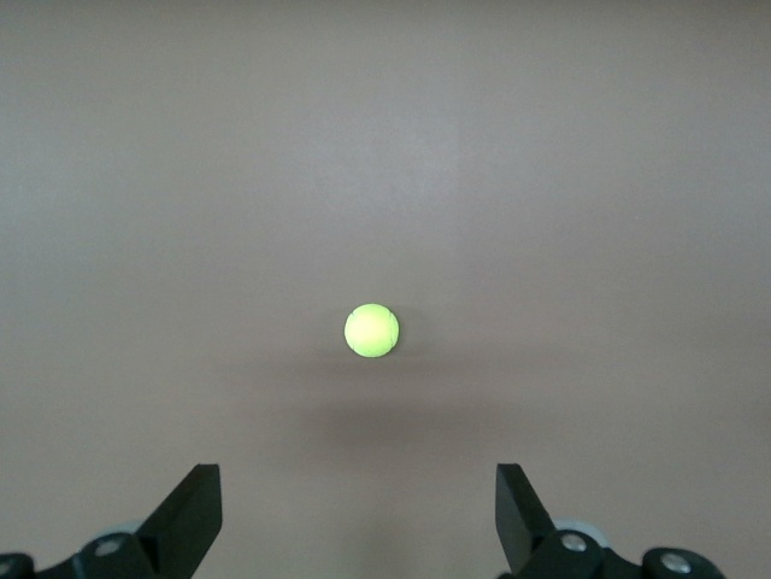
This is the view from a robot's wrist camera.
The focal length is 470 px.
How long is a straight line from the fingertips to the yellow-green tennis ball?
a: 40 centimetres
b: 57 centimetres
c: 83 centimetres
d: 119 centimetres
-> a: 40 centimetres
